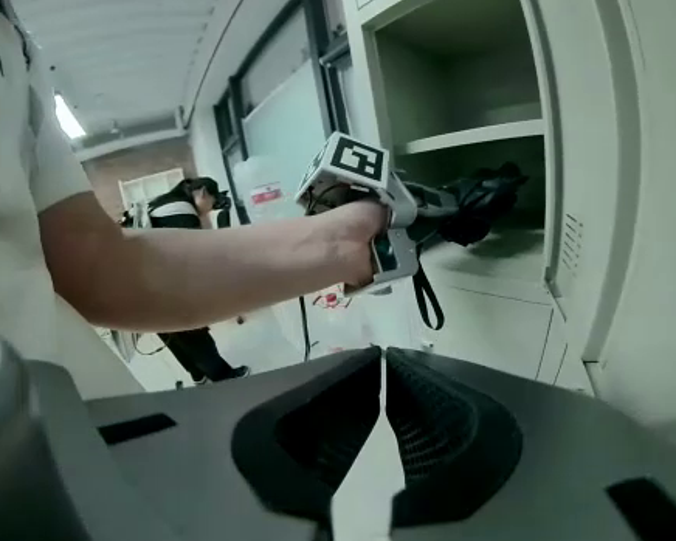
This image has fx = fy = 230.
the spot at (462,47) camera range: 35.6 cm
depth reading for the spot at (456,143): 29.1 cm
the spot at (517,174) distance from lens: 30.2 cm
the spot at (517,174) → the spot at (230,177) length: 400.1 cm
